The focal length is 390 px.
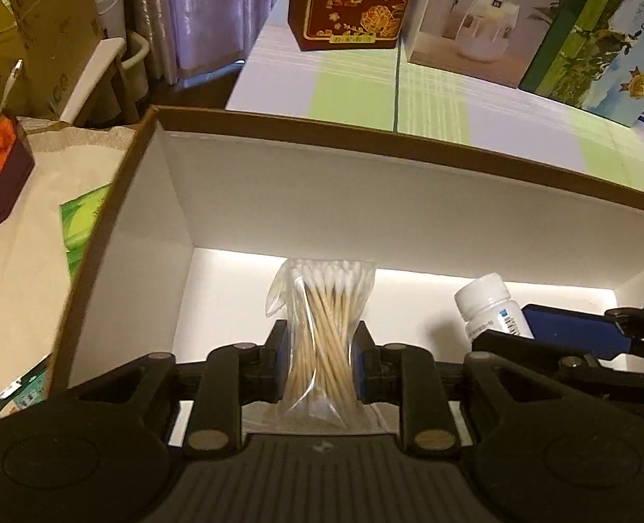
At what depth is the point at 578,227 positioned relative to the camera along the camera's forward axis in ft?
0.60

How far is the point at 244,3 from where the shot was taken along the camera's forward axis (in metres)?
1.15

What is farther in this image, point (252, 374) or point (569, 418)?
point (252, 374)

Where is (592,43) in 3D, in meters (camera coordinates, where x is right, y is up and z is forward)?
(0.290, 0.225, 0.288)

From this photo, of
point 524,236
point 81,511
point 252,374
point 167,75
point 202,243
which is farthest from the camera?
point 167,75

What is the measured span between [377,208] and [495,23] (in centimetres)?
27.3

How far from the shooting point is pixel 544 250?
0.21m

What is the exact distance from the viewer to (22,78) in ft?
1.80

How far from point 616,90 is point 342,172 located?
420mm

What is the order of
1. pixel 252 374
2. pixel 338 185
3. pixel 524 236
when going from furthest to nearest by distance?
1. pixel 524 236
2. pixel 338 185
3. pixel 252 374

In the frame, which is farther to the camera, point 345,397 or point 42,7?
point 42,7

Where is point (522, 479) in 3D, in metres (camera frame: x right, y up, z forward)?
(0.031, -0.034, 0.047)

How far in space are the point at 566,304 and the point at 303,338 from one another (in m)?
0.22

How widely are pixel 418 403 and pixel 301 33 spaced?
14.21 inches

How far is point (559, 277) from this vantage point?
0.798 ft

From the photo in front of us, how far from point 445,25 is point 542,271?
0.817ft

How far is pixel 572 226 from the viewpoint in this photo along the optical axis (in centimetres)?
18.4

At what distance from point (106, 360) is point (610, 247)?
0.28m

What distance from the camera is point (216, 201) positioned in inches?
7.48

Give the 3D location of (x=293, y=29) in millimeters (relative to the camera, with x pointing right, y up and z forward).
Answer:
(-30, 237, 346)

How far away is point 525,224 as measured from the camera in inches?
7.37

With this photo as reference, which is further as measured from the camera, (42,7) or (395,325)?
(42,7)

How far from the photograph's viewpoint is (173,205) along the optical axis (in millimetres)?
183
